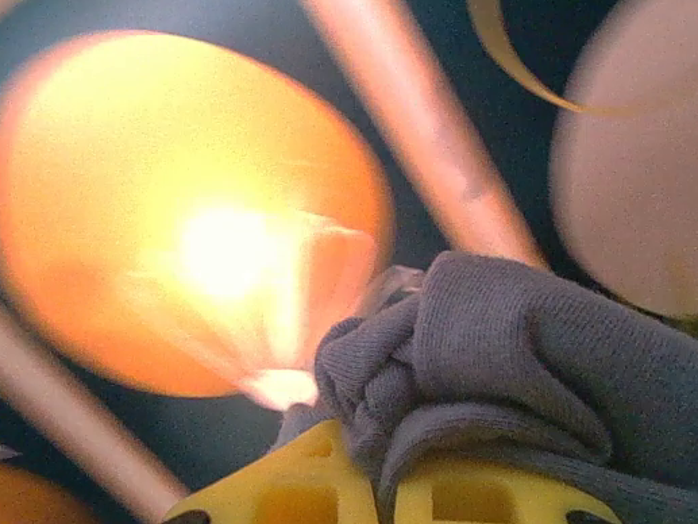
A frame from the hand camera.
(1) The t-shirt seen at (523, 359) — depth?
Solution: 67mm
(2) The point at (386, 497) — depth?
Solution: 70mm
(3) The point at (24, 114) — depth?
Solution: 337mm
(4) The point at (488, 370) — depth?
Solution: 68mm
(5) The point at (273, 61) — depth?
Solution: 323mm
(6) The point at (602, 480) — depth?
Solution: 67mm
